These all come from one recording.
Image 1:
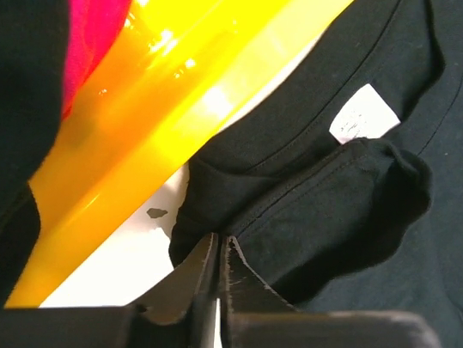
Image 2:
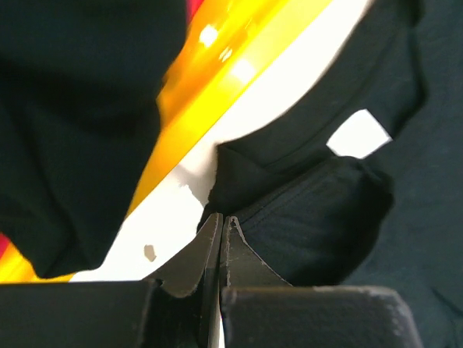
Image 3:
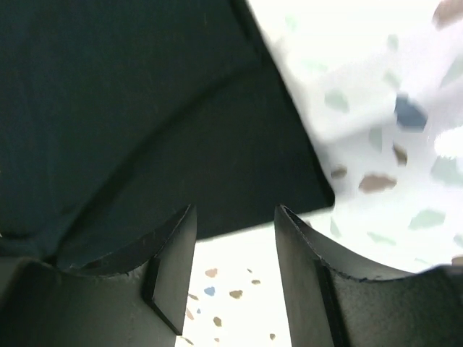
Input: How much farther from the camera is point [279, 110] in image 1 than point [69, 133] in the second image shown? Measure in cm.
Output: 8.2 centimetres.
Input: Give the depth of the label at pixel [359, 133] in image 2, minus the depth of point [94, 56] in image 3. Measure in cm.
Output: -5.5 centimetres.
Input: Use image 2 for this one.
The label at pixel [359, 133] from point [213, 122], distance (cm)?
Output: 11.6 centimetres.
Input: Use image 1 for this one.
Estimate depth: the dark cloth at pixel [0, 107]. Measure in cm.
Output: 5.3 centimetres.
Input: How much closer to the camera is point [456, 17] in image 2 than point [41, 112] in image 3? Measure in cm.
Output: 13.8 centimetres.
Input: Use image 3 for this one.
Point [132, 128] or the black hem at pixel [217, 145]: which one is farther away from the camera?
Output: Point [132, 128].
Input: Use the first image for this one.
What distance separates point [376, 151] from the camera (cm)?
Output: 17.7 centimetres.
